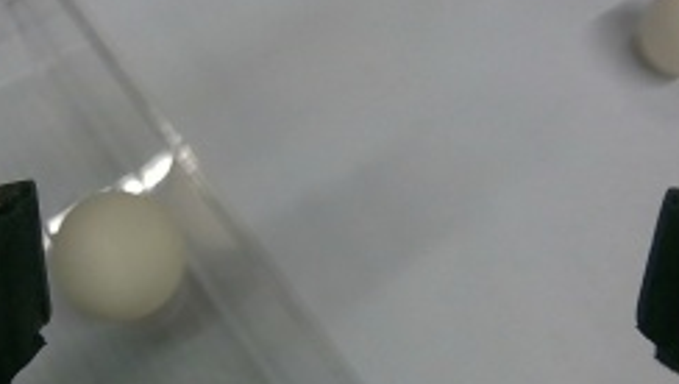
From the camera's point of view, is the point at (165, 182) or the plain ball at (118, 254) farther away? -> The point at (165, 182)
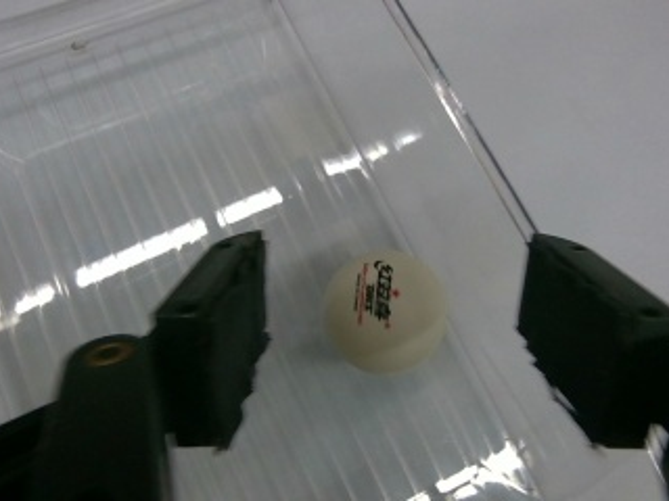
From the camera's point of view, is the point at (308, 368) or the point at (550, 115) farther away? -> The point at (550, 115)
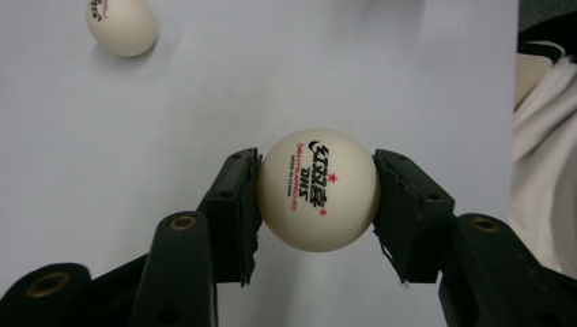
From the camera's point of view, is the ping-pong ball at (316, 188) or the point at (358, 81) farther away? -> The point at (358, 81)
